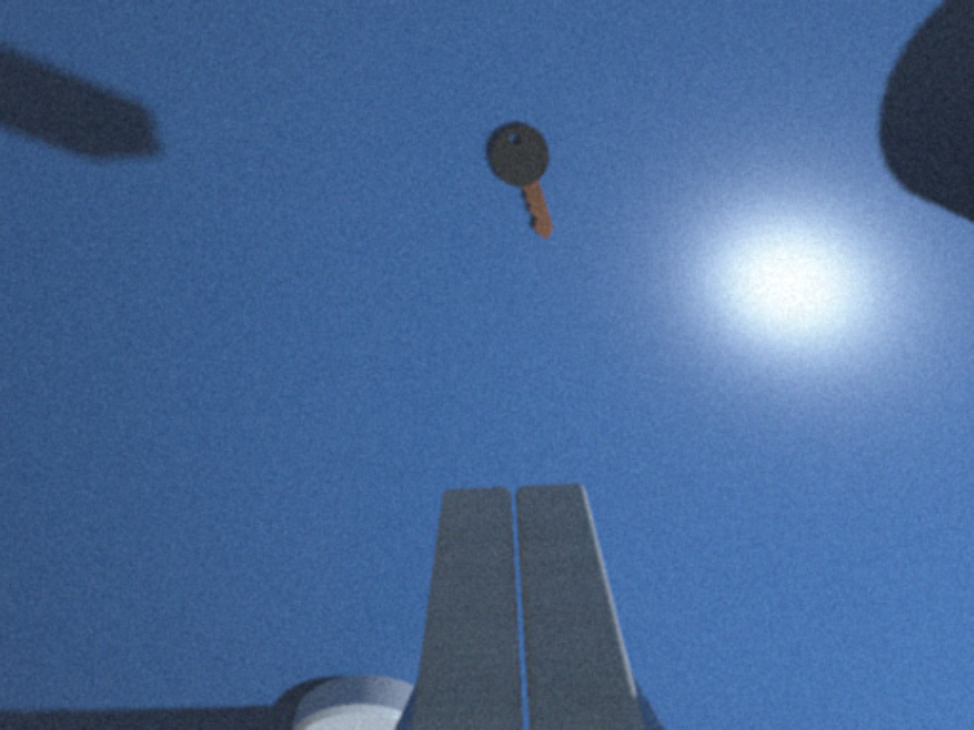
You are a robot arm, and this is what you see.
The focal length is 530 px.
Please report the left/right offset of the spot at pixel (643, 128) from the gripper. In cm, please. Right: 4.9 cm
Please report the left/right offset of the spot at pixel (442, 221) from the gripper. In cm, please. Left: 2.2 cm
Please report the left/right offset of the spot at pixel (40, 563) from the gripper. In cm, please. Left: 23.1 cm
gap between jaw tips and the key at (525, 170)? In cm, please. ~14.0 cm
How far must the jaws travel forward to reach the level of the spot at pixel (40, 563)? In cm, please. ~13.3 cm
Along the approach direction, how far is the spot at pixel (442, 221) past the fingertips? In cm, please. ~13.6 cm
